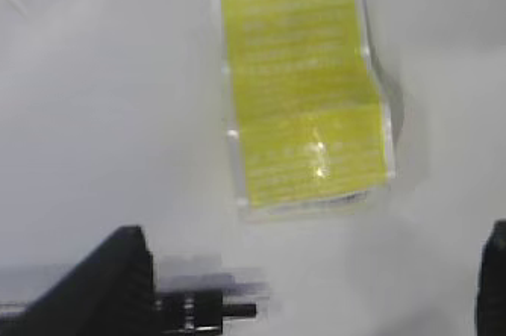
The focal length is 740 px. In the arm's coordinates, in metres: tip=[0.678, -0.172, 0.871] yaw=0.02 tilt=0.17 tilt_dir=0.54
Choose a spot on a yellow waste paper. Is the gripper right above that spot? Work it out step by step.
Yellow waste paper: pixel (288, 12)
Where the gripper would land: (275, 122)
Offset right in the picture ≈ 0.006 m
Offset up in the picture ≈ 0.021 m
Picture right, in the arm's axes = (cos(yaw), sin(yaw)) = (cos(0.02), sin(0.02)) = (1.000, 0.020)
Picture up, in the arm's axes = (-sin(yaw), cos(yaw)) = (-0.020, 1.000)
Move = offset right · picture right + offset up · picture up = 0.006 · (1.000, 0.020) + 0.021 · (-0.020, 1.000) = (0.006, 0.021) m
Goal = tip + move = (0.678, -0.172) + (0.006, 0.021) = (0.684, -0.151) m
Distance to move = √(0.006² + 0.021²) = 0.022 m
Lined up (within 0.02 m)? 0.022 ≥ 0.02, so no
